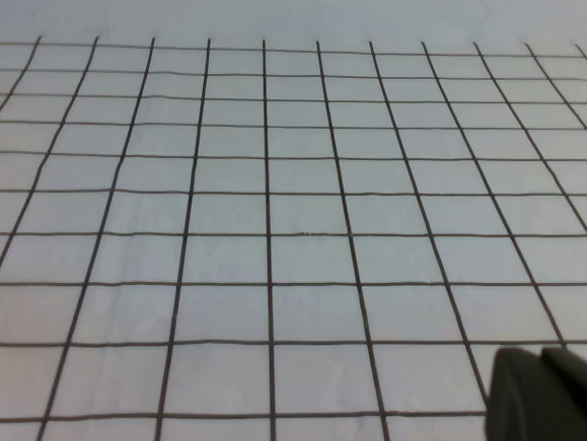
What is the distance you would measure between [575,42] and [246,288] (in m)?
0.38

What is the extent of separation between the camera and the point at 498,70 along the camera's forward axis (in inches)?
18.99

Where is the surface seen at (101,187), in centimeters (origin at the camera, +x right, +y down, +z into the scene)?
(-11.2, -2.0, 35.9)

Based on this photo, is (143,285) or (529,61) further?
(529,61)

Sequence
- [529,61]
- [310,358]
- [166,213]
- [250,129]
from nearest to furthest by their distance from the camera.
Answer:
[310,358]
[166,213]
[250,129]
[529,61]

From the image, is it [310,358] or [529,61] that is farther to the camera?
[529,61]

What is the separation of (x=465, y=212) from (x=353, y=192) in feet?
0.22

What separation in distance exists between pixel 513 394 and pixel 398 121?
34.5 centimetres

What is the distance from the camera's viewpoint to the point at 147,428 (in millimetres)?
254

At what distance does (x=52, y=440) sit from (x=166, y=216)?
135 mm

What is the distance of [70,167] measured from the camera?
37.0 centimetres

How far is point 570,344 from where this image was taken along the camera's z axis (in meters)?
0.30

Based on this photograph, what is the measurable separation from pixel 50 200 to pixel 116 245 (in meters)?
0.06

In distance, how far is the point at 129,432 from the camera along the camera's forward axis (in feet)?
0.83

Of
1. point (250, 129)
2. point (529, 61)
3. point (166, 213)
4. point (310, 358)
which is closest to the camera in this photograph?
point (310, 358)

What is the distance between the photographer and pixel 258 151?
393 millimetres

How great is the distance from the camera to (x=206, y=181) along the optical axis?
0.37 metres

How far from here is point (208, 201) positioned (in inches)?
14.02

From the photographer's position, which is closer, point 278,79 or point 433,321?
point 433,321

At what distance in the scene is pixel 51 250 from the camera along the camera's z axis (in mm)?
321

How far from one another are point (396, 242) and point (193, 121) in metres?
0.16

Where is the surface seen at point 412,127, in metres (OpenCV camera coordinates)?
(0.081, -0.064, 0.422)

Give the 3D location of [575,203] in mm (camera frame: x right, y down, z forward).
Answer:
(169, -10, 374)
